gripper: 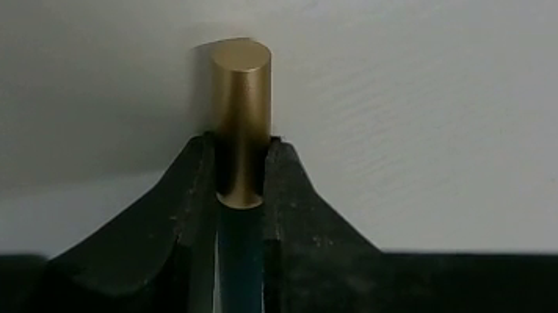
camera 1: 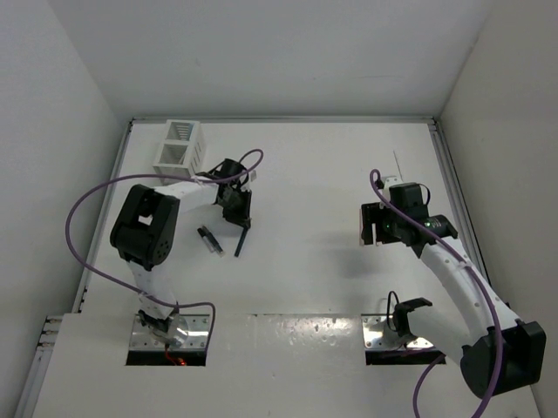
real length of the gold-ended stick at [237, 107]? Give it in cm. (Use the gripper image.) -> 4.1
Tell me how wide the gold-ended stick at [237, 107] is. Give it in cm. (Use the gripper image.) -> 1.3
